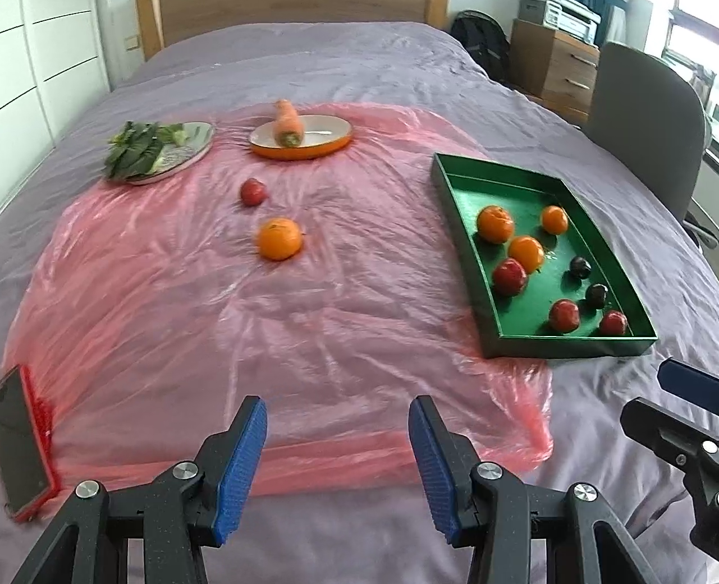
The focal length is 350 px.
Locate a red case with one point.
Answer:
[21, 450]

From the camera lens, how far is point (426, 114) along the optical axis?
0.56 m

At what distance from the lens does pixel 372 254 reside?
340mm

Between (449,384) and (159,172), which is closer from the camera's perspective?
(449,384)

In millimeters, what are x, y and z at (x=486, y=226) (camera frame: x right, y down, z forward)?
(139, -72, 357)

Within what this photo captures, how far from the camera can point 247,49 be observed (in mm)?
1052

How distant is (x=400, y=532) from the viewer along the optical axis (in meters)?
0.18

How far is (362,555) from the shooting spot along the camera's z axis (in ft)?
0.56

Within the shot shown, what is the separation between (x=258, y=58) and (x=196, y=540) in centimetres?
135.6

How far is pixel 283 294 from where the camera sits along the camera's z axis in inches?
11.96

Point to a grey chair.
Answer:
(647, 122)

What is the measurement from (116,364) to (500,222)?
40.4cm

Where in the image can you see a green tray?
(456, 200)

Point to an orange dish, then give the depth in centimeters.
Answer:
[302, 137], 49.5 centimeters

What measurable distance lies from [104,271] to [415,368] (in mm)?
335

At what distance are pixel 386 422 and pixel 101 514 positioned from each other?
0.20m

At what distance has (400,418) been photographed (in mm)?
232

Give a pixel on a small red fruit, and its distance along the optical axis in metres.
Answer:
(252, 192), 0.388 metres

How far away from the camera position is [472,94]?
33.58 inches

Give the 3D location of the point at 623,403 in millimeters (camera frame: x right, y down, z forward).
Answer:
(249, 96, 240)

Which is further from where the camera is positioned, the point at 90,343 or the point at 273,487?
the point at 90,343
